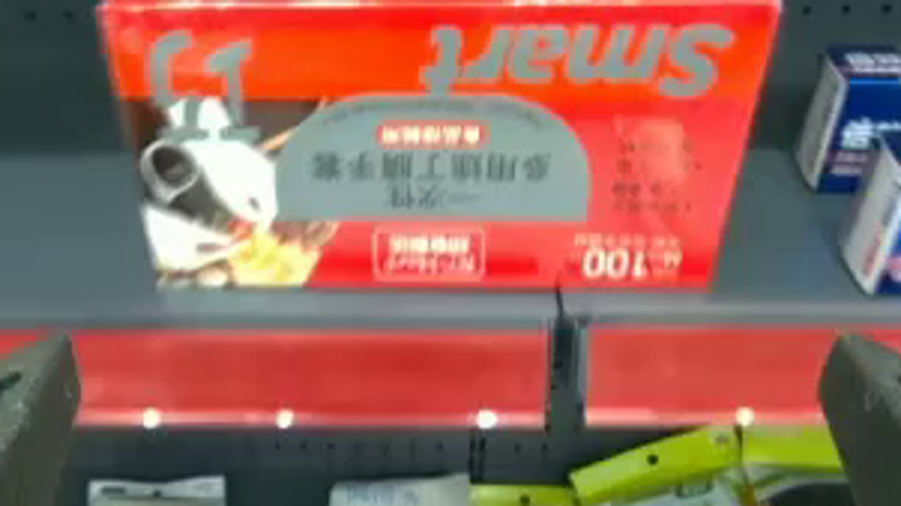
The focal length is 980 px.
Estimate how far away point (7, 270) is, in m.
0.432
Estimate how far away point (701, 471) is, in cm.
76.9
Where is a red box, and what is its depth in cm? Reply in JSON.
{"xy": [435, 115], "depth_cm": 36.0}
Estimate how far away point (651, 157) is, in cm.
36.9
